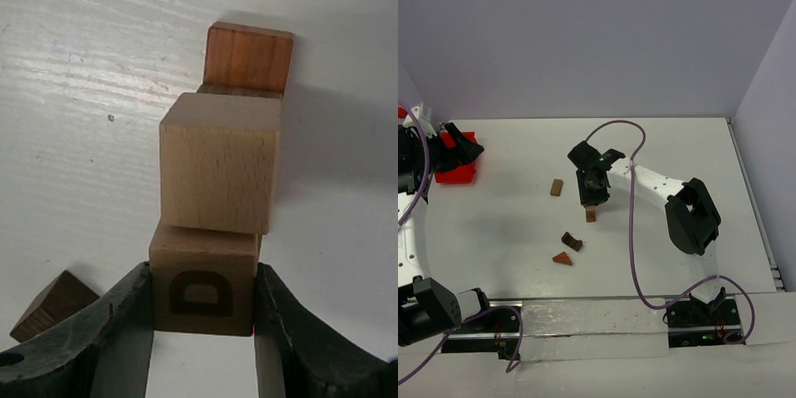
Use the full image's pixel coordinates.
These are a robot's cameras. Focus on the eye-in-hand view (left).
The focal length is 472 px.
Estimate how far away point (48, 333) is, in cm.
9.1
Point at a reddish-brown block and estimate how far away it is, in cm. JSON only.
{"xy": [247, 56], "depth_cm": 16.4}
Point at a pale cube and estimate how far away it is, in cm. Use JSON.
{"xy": [221, 162], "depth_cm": 12.0}
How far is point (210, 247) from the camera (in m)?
0.130
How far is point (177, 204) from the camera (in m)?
0.127
